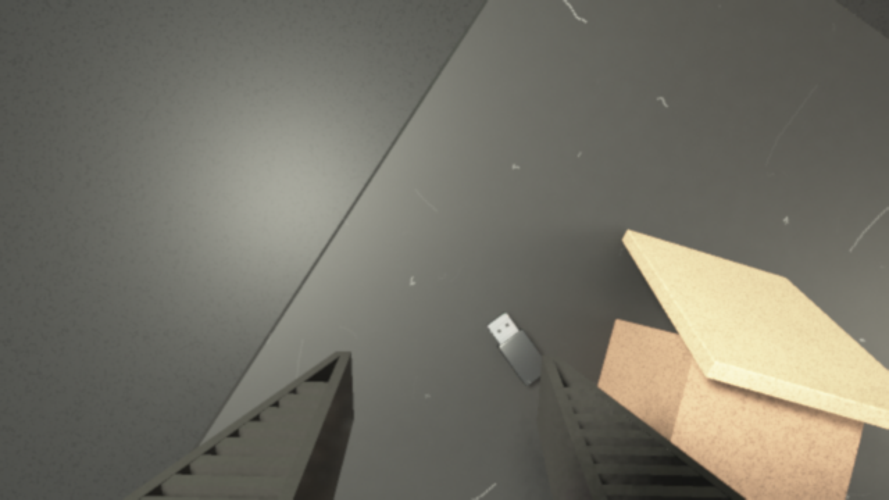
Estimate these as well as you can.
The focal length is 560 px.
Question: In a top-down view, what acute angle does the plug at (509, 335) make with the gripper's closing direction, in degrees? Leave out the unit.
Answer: 53

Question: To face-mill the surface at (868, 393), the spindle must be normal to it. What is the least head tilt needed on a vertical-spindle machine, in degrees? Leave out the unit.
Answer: 63

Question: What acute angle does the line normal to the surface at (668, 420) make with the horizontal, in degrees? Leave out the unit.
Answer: 1

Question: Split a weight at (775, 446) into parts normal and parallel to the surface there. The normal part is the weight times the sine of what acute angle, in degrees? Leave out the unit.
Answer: 90

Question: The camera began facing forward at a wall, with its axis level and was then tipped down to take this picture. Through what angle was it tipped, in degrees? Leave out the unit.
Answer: 84

